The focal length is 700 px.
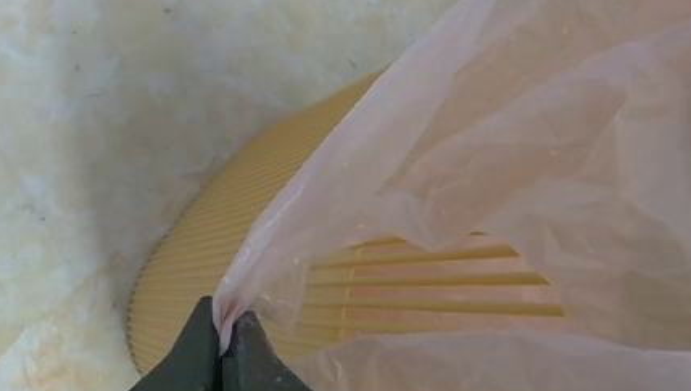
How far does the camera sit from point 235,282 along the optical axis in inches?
5.10

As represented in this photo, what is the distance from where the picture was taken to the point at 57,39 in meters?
0.34

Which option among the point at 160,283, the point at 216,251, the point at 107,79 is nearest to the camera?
the point at 216,251

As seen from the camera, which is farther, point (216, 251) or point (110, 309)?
point (110, 309)

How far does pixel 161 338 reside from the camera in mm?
314

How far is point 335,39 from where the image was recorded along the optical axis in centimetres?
45.3

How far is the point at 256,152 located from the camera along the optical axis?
1.180 feet

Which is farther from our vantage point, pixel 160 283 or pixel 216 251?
pixel 160 283

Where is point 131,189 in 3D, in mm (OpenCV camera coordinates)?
(-114, -4, 357)

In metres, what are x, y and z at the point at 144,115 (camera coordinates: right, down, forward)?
(-0.109, -0.044, 0.366)

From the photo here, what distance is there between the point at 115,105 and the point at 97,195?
4.9 centimetres

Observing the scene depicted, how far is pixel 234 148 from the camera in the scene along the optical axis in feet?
1.31

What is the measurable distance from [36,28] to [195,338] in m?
0.28

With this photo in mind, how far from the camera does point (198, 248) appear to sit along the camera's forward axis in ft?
1.01

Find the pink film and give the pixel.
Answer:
(625, 82)

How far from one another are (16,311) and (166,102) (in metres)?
0.14

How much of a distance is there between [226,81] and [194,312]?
0.28 m

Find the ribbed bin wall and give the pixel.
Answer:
(231, 238)

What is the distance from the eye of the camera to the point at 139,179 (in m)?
0.36
